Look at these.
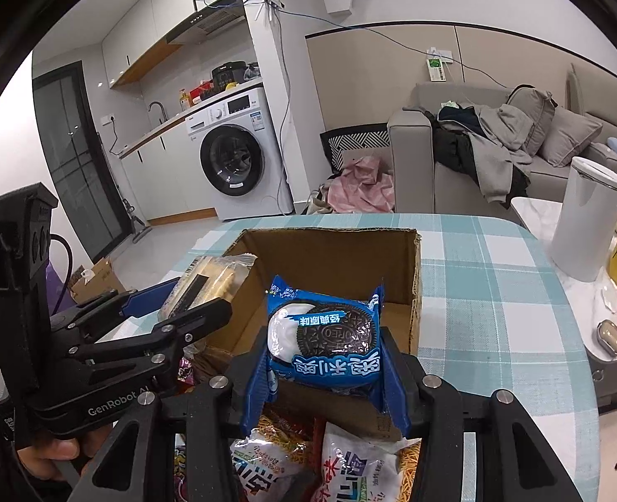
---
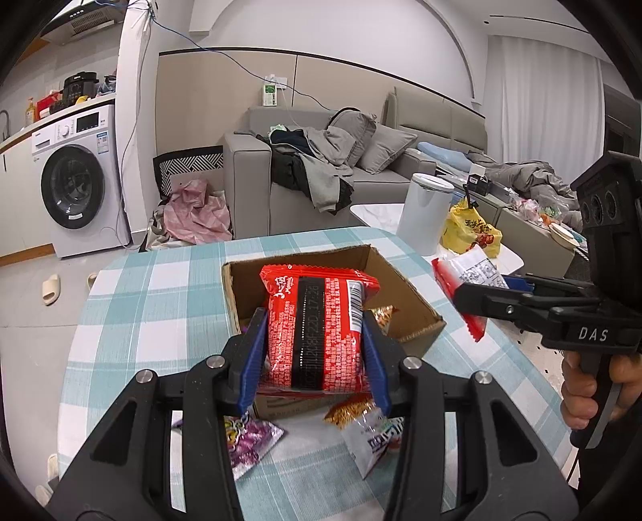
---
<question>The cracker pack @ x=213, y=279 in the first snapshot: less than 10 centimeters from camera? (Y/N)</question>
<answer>N</answer>
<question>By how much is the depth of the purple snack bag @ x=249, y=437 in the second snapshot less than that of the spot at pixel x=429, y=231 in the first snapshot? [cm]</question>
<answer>20.4 centimeters</answer>
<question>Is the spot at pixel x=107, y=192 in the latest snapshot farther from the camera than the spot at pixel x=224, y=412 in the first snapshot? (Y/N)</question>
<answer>Y</answer>
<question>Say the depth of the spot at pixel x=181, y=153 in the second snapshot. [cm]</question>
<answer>158.7 centimeters</answer>
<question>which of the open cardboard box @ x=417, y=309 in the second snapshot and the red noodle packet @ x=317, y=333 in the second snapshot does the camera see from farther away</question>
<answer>the open cardboard box</answer>
